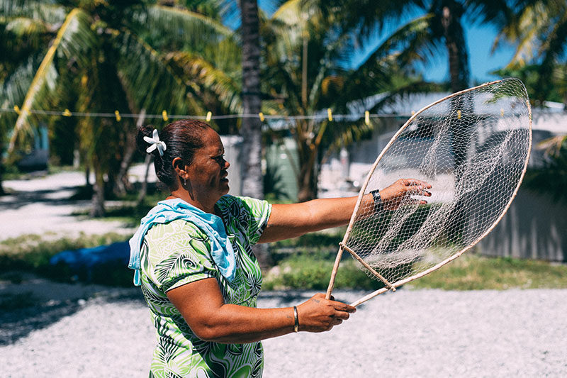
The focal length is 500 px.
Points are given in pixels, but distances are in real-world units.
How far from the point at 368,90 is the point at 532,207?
390 cm

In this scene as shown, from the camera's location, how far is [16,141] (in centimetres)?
792

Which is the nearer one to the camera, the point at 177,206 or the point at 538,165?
the point at 177,206

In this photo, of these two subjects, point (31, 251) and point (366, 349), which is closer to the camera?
point (366, 349)

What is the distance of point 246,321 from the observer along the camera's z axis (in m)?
1.49

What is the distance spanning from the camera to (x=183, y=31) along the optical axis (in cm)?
1152

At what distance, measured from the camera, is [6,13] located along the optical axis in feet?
35.2

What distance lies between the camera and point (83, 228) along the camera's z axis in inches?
497

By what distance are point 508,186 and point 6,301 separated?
6.19 m

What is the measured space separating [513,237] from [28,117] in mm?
8371

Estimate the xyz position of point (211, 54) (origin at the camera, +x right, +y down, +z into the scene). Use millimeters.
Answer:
(-1991, -3707, 13836)

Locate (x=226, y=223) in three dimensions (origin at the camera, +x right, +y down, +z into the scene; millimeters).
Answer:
(-208, 124, 1825)

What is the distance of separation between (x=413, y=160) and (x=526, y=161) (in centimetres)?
79

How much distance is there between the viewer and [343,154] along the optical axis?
23.0 m

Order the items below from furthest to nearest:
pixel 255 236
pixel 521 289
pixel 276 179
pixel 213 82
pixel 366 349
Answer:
pixel 276 179 > pixel 213 82 > pixel 521 289 > pixel 366 349 > pixel 255 236

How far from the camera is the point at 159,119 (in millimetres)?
10102

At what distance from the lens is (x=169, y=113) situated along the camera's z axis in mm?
9539

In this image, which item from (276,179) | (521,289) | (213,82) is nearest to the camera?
(521,289)

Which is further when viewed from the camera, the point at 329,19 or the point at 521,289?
the point at 329,19

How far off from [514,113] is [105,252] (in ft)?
21.7

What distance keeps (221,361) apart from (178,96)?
8.22m

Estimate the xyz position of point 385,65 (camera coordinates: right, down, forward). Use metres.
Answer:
(2.36, -2.86, 11.58)

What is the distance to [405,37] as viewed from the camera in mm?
9773
